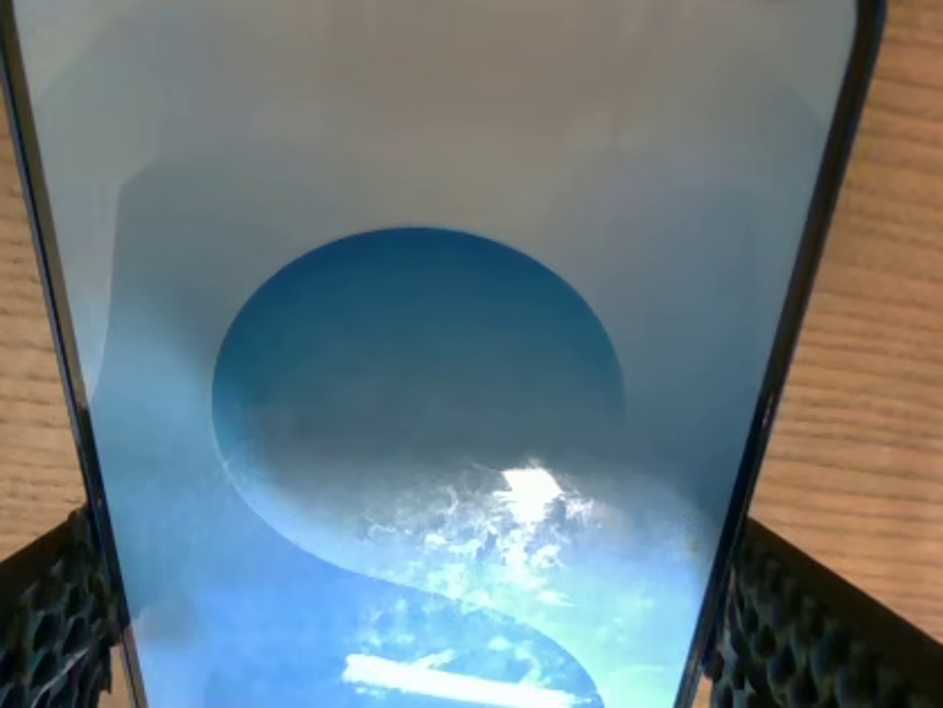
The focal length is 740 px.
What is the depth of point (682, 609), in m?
0.09
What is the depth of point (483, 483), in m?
0.08
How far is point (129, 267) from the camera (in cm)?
7.2
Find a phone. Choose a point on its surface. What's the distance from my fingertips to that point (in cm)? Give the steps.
Where the fingertips would meet: at (408, 562), depth ≈ 9.5 cm
Phone: at (434, 136), depth ≈ 6.6 cm
Ahead = object depth - fingertip depth = 6.6 - 9.5 = -2.9 cm
Right of the fingertips ≈ 0.3 cm
Down from the fingertips ≈ -4.9 cm
Distance = √(ahead² + right² + down²) = √((-2.9)² + 0.3² + (-4.9)²) = 5.7 cm
